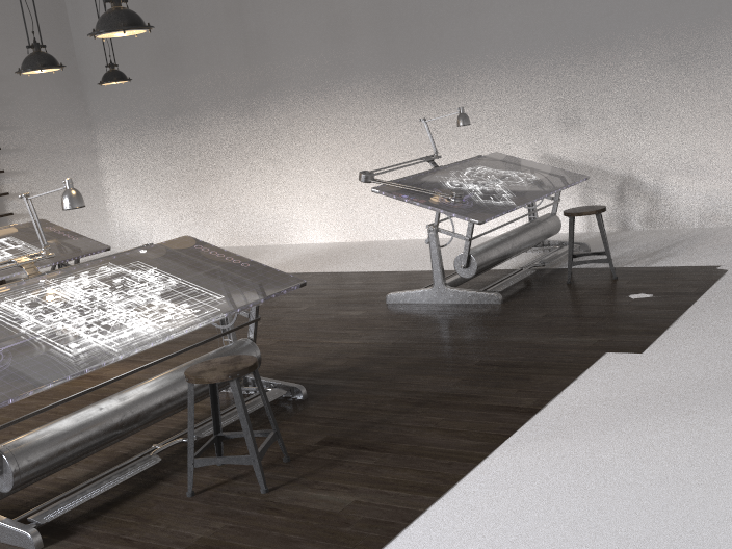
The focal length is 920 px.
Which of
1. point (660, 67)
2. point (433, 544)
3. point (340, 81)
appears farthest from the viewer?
point (340, 81)

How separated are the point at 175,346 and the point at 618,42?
4742 mm

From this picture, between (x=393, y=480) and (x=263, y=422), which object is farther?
(x=263, y=422)

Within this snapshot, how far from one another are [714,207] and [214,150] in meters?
5.96

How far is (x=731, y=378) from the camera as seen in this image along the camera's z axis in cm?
438

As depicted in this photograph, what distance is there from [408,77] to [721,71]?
10.3 feet

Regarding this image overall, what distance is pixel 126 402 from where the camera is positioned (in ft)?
14.2

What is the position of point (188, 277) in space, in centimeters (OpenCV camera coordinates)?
(-94, 1, 491)

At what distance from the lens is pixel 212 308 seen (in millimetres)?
4582

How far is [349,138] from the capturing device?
10.1 metres

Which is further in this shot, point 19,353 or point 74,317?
point 74,317

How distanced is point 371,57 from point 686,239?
386cm

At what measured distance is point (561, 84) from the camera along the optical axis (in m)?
8.61

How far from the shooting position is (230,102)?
36.0 feet

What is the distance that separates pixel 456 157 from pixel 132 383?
468 cm

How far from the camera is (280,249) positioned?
10.7 metres

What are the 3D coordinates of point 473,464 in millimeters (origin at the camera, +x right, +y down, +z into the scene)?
(450, 792, 3855)

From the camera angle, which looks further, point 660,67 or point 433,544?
point 660,67

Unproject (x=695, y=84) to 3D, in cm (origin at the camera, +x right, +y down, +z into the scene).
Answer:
(286, -165, 793)

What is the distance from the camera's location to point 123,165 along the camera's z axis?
40.3ft

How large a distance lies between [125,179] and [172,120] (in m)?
1.27

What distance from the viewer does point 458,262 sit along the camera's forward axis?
6736 millimetres

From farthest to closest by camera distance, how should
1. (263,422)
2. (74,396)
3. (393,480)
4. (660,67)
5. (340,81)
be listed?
(340,81) → (660,67) → (263,422) → (74,396) → (393,480)
